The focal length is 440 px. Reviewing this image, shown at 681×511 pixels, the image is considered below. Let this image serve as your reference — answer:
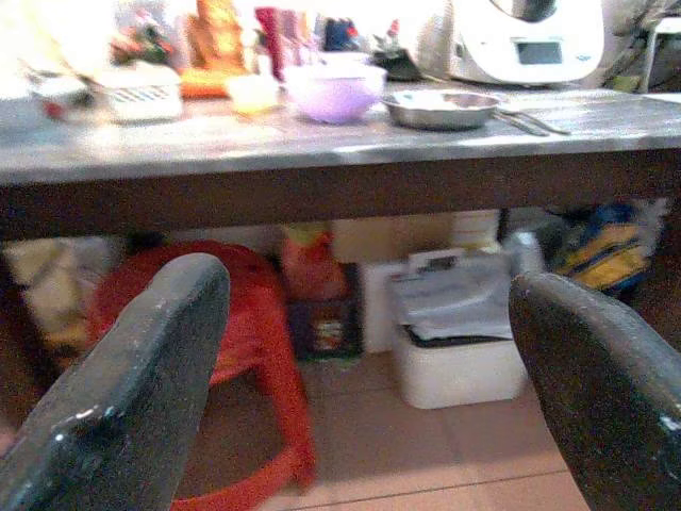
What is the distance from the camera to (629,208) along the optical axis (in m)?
0.991

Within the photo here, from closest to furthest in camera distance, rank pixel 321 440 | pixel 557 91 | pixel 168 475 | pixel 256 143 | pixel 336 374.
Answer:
pixel 168 475
pixel 256 143
pixel 557 91
pixel 321 440
pixel 336 374

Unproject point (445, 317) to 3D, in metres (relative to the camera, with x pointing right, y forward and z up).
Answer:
(0.221, 0.950, -0.137)

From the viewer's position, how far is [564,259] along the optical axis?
1085 mm

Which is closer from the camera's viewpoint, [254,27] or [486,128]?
[486,128]

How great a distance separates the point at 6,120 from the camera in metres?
0.490

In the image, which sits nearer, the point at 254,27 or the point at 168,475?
the point at 168,475

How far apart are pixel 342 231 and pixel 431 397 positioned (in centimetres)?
45.2

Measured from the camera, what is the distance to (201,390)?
8.6cm

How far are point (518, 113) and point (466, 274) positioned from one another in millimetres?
522

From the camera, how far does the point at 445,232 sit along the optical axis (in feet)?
3.578

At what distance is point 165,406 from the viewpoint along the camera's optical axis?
0.221 ft

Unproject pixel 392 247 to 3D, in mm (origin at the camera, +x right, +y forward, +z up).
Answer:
(119, 1081, 19)

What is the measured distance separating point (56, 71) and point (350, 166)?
0.866 meters

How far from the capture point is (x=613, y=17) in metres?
1.080

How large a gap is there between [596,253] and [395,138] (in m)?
0.706

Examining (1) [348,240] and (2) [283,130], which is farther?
(1) [348,240]

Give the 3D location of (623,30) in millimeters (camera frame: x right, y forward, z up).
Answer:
(658, 1018, 530)

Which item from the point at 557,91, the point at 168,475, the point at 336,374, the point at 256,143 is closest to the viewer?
the point at 168,475

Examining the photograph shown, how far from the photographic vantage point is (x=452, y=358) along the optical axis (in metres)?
0.963

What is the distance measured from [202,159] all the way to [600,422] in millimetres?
437

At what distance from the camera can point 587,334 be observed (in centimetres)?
7.4

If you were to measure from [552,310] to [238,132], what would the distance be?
52.8cm
